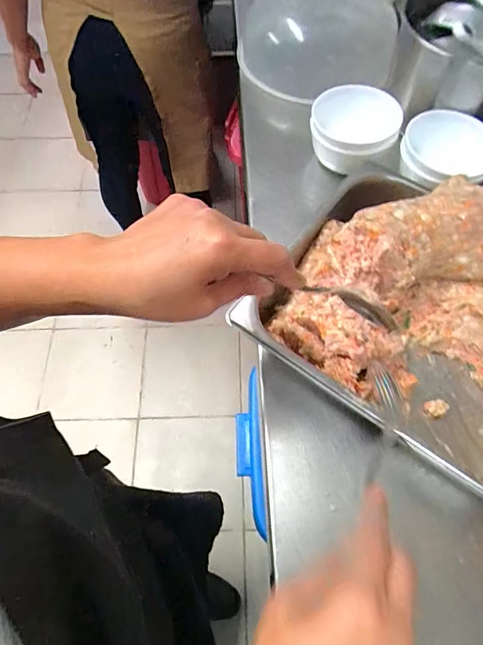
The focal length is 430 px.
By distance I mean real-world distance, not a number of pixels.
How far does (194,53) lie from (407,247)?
694 millimetres

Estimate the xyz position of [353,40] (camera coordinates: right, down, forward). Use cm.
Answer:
(15.1, -38.1, 58.5)

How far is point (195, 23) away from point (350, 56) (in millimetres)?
375

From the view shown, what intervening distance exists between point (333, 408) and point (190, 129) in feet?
2.664

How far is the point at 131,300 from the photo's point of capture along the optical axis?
0.855ft

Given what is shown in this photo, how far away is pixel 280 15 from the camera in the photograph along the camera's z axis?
626 millimetres

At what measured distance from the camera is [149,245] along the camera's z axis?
0.870 feet

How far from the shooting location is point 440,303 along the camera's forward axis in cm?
43.5

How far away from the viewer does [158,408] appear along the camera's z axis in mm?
1322

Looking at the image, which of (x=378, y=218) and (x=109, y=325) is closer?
(x=378, y=218)

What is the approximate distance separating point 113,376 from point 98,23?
0.928 m

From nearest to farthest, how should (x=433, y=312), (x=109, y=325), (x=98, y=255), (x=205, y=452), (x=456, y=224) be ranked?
(x=98, y=255) → (x=456, y=224) → (x=433, y=312) → (x=205, y=452) → (x=109, y=325)

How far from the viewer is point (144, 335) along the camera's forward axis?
55.58 inches

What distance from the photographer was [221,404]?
130.8 cm

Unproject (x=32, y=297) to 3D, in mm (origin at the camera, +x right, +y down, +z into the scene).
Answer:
(-130, -15, 268)

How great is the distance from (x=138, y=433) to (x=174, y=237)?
44.74 inches

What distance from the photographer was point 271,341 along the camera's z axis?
38.6 cm

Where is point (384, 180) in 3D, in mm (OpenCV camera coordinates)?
(157, -156, 476)

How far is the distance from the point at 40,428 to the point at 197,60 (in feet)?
2.846

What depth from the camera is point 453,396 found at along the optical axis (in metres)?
0.422

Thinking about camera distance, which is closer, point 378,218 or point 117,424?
point 378,218

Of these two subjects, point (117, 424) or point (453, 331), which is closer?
point (453, 331)

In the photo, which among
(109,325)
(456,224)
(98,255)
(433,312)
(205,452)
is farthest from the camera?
(109,325)
